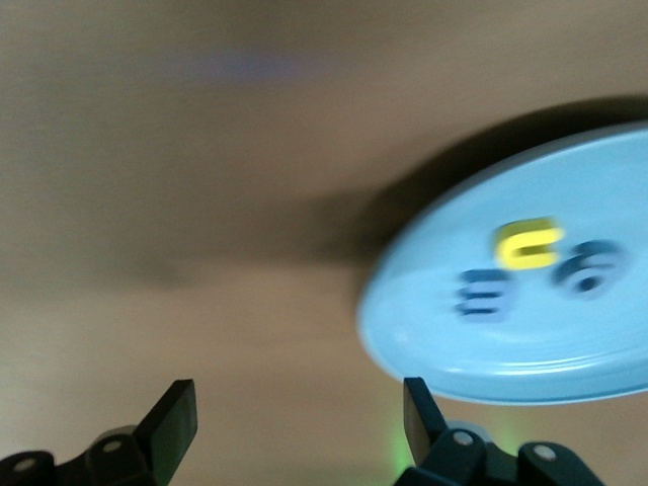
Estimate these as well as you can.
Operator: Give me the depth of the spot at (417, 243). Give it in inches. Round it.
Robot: That's 7 in.
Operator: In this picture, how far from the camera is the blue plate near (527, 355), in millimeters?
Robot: Looks like 233 mm.
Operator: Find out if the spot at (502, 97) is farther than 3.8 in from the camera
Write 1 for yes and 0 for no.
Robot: 1
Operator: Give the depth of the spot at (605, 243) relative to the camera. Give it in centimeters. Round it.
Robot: I'd estimate 17 cm.
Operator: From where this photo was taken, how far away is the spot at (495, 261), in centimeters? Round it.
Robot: Looks like 18 cm.
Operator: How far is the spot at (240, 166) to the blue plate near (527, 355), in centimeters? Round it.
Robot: approx 20 cm
